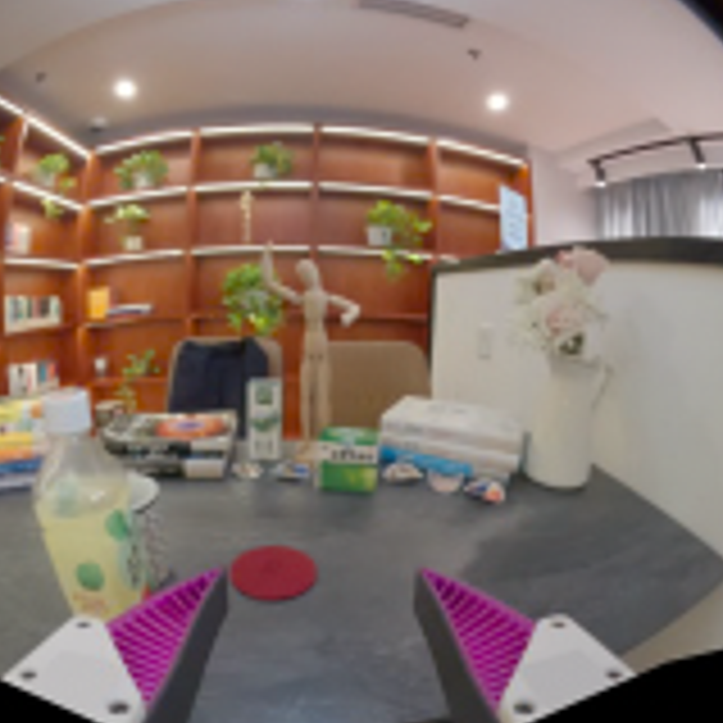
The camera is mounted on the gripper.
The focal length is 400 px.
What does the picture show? A gripper with two magenta-ribbed fingers reaches over a dark table holding a drink bottle, a red disc, boxes, a wooden mannequin and a vase of flowers, with wooden shelves behind.
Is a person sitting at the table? No, nobody is sitting there.
How far is the table @ (352, 570) from me, looking through this camera? No need to be exact. Tell me briefly. It's about 0.4 m away.
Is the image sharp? No, it's somewhat blurry.
The surface at (25, 206): how much farther than the surface at (25, 475)? No need to be exact. Tell me briefly. Around 1.2 m deeper.
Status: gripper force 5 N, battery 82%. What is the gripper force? The gripper force is 5 N.
What is the distance between the camera and the surface at (125, 206)? No need to be exact. Tell me briefly. The surface at (125, 206) sits about 2.2 m away.
